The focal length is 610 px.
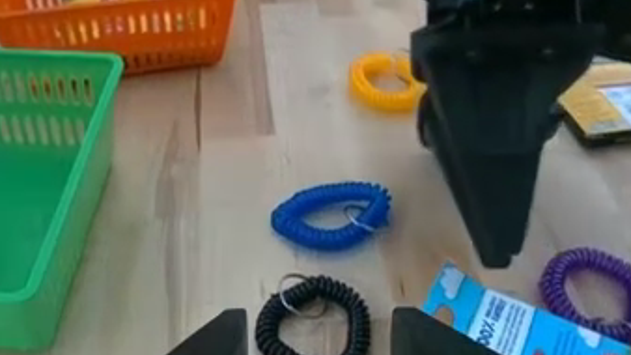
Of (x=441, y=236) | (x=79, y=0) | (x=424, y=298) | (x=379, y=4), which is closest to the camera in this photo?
(x=424, y=298)

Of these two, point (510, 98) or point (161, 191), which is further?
point (161, 191)

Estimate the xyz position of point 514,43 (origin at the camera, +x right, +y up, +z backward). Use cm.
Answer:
(6.7, 4.5, -21.6)

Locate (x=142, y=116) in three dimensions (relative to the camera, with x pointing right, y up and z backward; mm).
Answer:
(-104, 36, -359)

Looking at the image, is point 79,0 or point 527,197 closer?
point 527,197

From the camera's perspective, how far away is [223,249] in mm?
290

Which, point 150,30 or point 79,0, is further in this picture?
point 79,0

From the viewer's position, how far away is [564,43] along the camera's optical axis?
0.213 meters

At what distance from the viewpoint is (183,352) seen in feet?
0.270

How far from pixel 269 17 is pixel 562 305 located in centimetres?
29.0

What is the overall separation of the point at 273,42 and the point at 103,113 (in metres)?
0.185

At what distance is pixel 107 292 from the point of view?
0.869ft

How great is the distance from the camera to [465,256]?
29.9 centimetres

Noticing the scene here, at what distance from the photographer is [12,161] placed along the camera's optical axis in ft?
1.035

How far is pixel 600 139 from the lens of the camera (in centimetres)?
36.6

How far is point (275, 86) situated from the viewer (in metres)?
0.391

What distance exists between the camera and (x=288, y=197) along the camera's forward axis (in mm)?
319

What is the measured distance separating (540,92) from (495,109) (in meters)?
0.016

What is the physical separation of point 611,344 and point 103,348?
0.667 ft

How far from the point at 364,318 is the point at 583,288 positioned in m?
0.110

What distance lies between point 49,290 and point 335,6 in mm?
329

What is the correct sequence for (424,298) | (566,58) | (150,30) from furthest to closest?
(150,30), (424,298), (566,58)

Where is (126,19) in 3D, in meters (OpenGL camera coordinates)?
(-0.111, 0.092, -0.351)
